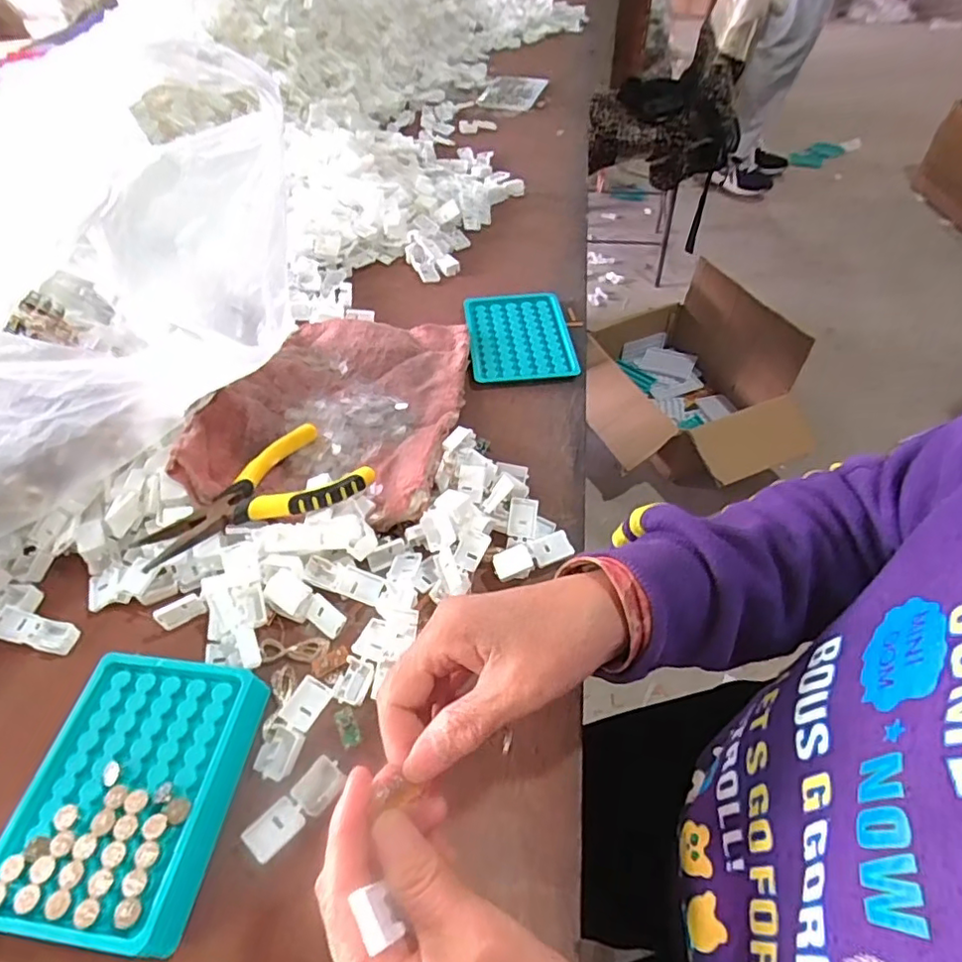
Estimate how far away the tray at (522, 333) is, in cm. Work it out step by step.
Endpoints: (469, 341), (573, 341)
True size ≈ 10.0 cm
Apparent size = 573 - 469 = 104 px
Focal length ≈ 600 px
Distance = focal length · true size / apparent size = 600 · 10.0 / 104 = 57.7 cm
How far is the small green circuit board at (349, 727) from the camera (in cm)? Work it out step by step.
Endpoints: (342, 706), (354, 748)
True size ≈ 2.5 cm
Apparent size = √((354 - 342)² + (748 - 706)²) = 44 px
Distance = focal length · true size / apparent size = 600 · 2.5 / 44 = 34.1 cm
